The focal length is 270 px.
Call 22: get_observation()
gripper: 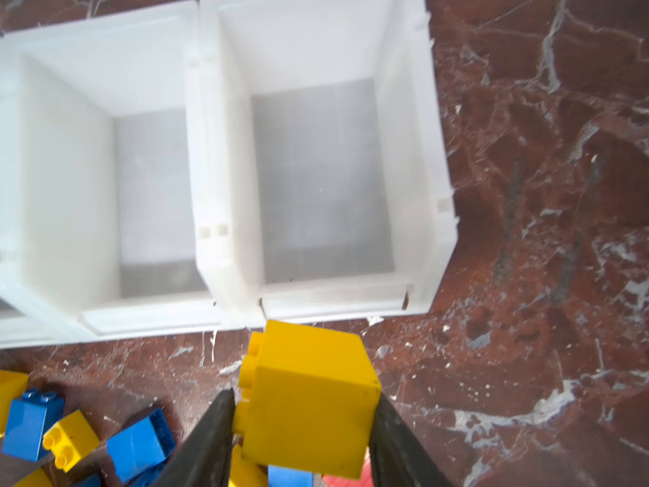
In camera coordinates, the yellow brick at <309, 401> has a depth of 8.8 centimeters.
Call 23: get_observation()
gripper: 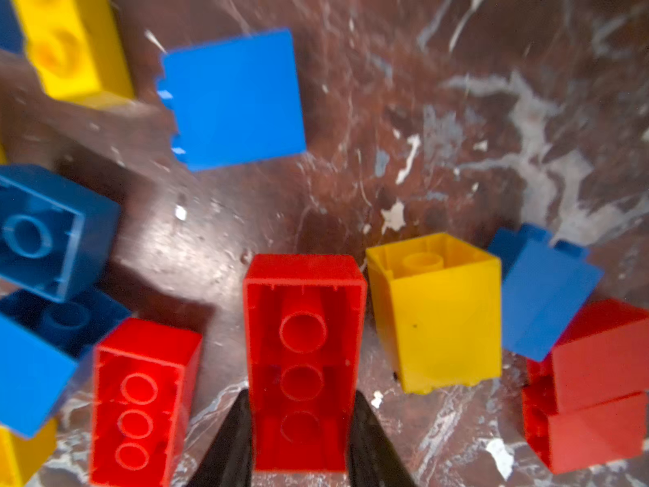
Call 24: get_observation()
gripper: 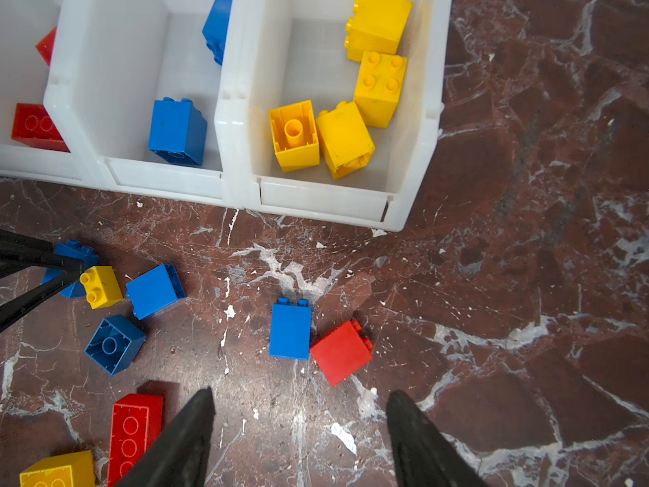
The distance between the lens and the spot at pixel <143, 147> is 23.6 centimeters.
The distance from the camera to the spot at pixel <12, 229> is 23.9 centimeters.
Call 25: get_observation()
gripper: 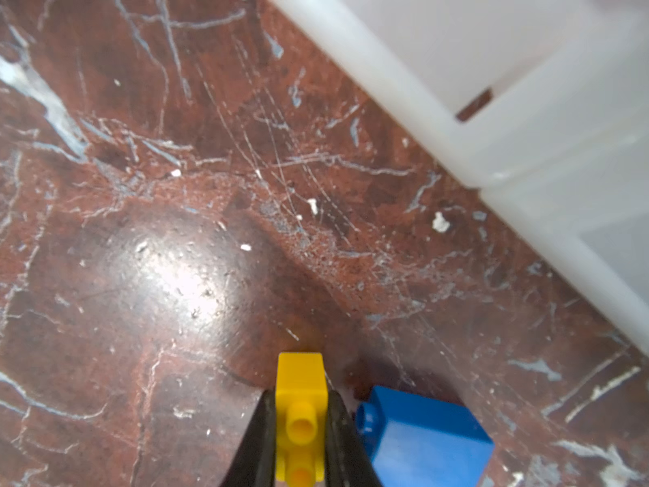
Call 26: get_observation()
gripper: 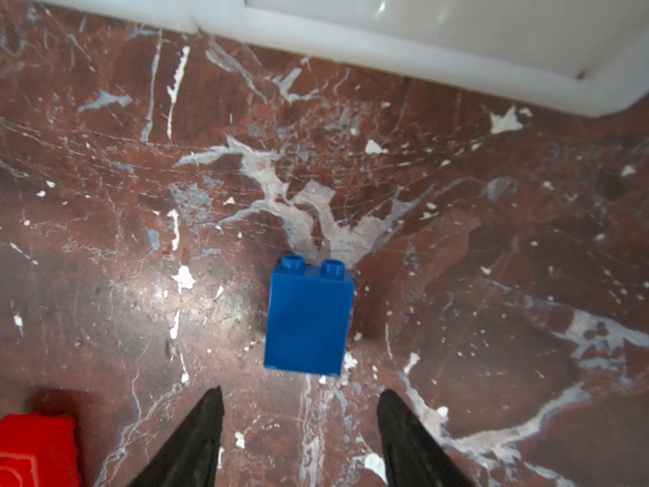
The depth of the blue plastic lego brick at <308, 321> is 10.6 centimeters.
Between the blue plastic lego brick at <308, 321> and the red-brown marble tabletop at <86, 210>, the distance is 10.3 centimeters.
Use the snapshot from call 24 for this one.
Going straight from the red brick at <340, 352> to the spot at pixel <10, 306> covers 24.0 centimeters.
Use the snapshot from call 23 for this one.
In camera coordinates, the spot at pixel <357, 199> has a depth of 10.7 centimeters.
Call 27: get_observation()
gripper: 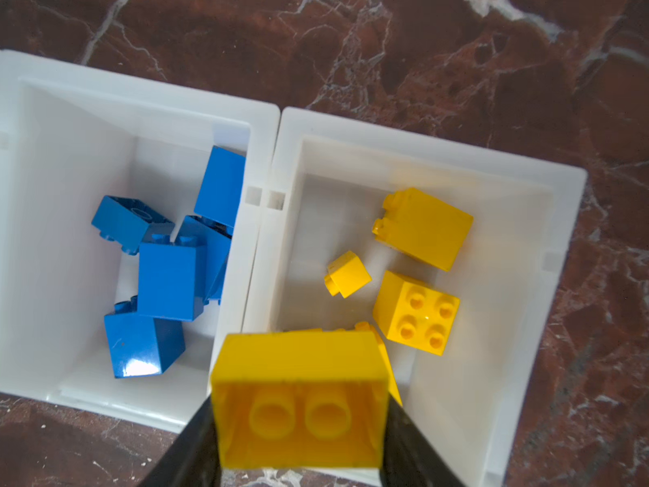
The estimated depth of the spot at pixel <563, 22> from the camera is 18.8 centimeters.
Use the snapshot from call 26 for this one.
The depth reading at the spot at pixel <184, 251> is 11.3 centimeters.
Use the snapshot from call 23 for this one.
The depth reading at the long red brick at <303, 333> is 8.1 centimeters.
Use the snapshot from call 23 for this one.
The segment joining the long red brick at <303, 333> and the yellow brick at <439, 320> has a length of 4.2 centimeters.
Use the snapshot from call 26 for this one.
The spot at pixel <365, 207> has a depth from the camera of 11.5 centimeters.
